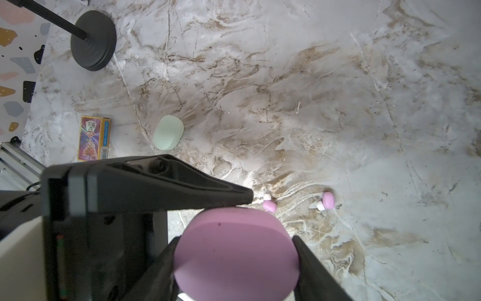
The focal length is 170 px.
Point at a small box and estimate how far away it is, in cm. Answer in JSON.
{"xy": [94, 140], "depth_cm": 34.3}
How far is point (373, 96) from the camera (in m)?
0.230
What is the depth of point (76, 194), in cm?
7.7
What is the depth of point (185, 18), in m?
0.311
